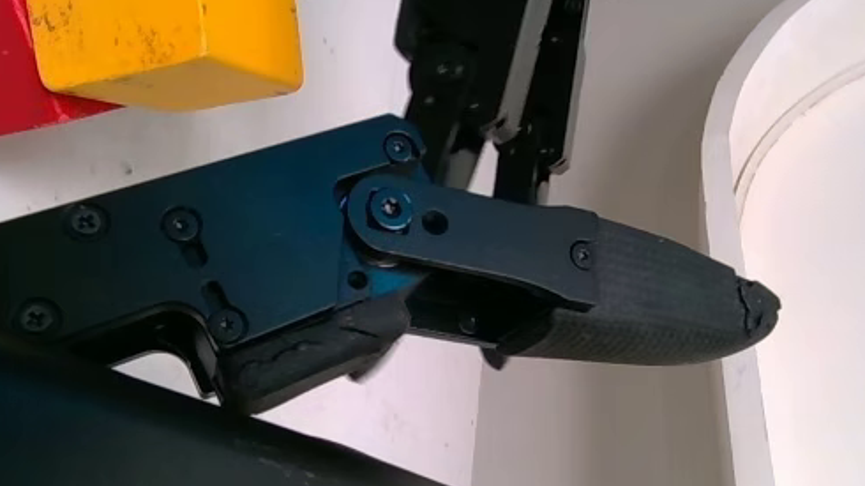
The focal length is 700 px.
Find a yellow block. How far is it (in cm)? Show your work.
Position in the image: (161, 2)
Endpoints: (29, 7), (293, 7)
Span in the image = 293 − 29 = 264 px
True span ≈ 6.5 cm
Distance from the camera = focal length × true span / span in the image = 700 × 6.5 / 264 = 17.2 cm
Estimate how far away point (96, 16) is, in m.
0.163
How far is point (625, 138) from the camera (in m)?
1.096
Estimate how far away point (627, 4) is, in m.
1.264
